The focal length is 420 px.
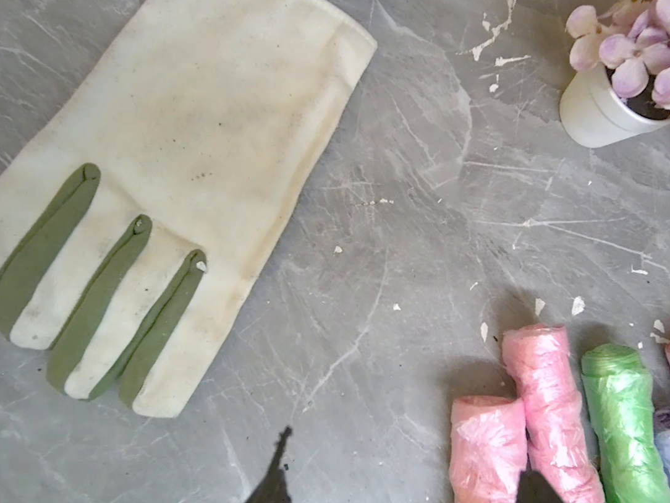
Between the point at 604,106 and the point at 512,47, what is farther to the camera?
the point at 512,47

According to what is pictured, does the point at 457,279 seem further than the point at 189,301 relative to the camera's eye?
Yes

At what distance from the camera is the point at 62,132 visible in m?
0.253

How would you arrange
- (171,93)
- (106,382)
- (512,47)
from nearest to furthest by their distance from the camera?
1. (106,382)
2. (171,93)
3. (512,47)

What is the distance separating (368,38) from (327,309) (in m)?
0.168

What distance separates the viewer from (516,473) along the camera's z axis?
0.214 meters

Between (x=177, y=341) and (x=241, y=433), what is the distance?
60mm

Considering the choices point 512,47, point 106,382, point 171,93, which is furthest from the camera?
point 512,47

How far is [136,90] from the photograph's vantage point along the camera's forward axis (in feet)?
0.853

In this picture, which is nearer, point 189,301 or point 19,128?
point 189,301

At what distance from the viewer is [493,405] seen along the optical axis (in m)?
0.221

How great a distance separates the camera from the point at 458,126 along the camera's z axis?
280 mm

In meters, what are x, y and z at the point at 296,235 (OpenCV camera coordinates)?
(-0.022, -0.009, 0.262)

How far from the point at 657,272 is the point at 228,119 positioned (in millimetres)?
308

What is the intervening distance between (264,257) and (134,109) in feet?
0.348

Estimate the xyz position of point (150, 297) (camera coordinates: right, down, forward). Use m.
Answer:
(-0.096, 0.023, 0.239)

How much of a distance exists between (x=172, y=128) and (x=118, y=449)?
0.546 feet

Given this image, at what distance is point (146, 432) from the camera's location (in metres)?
0.241

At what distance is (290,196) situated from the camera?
25.6 cm

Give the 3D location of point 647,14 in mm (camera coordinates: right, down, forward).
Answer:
(160, -114, 193)

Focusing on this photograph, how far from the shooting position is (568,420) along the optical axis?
21.8cm

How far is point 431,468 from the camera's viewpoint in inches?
9.60

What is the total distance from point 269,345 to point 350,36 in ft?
0.627
